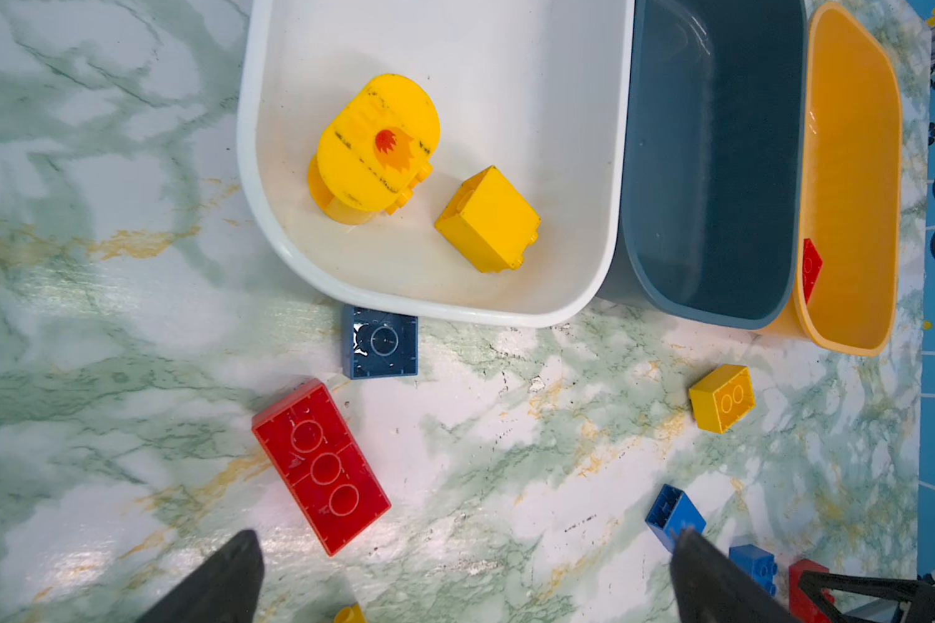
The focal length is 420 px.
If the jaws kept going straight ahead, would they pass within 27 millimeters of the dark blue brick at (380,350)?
no
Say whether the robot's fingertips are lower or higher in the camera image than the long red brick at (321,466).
lower
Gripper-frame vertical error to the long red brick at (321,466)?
down by 52 millimeters
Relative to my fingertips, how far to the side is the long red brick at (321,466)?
left by 61 millimeters
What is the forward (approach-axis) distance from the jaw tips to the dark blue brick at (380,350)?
about 112 millimeters
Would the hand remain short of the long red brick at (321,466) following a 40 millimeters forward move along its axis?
yes
